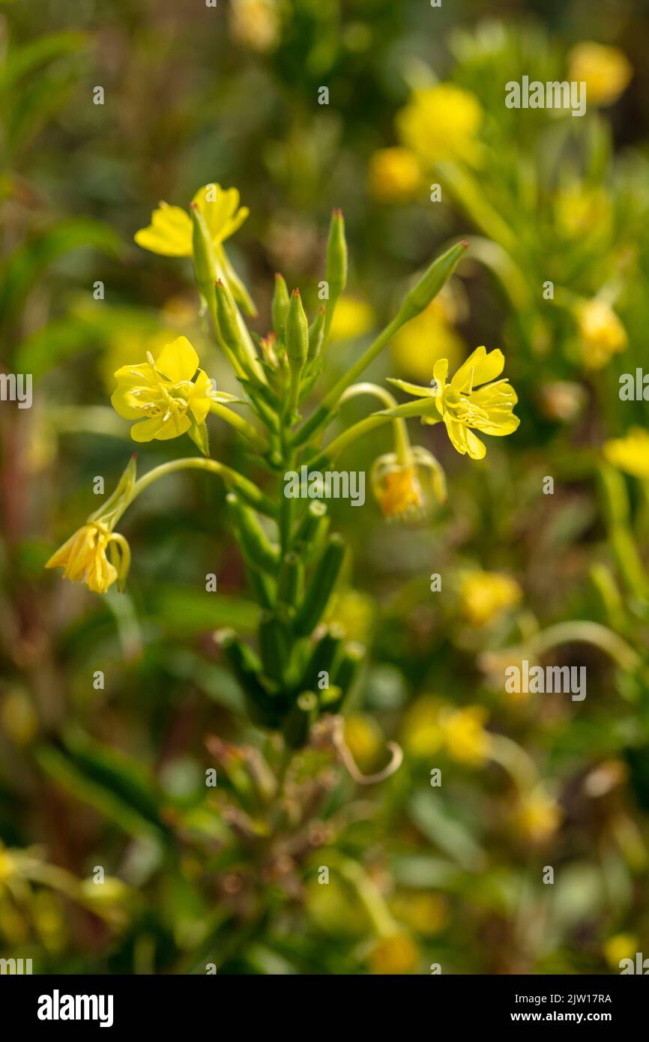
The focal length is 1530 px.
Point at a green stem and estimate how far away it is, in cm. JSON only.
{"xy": [213, 469], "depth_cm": 35.2}
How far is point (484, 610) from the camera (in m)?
0.495
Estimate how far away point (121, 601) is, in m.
0.461
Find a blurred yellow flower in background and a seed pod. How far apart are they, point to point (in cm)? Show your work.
Blurred yellow flower in background: pixel (180, 226), depth ≈ 37.1 cm
Seed pod: pixel (249, 678), depth ≈ 37.9 cm
Difference across the image ≈ 11.1 cm
Depth difference = 37.9 - 37.1 = 0.8 cm
Distance = sqrt(difference across the image^2 + depth difference^2) = sqrt(11.1^2 + 0.8^2) = 11.1 cm
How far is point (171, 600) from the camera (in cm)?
47.3
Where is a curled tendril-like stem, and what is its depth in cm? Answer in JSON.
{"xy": [345, 756], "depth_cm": 38.2}
